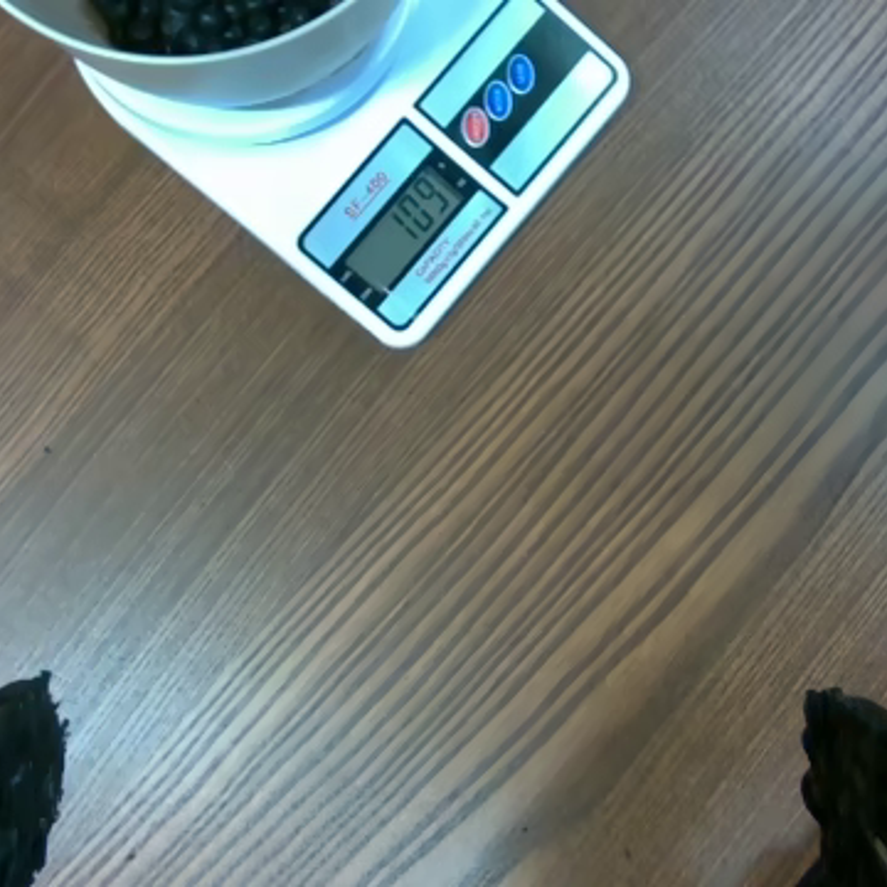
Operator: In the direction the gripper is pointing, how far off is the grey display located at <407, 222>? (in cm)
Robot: I'd say 25 centimeters.
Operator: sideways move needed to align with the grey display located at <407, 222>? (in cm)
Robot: 2 centimeters to the left to line up with the grey display located at <407, 222>.
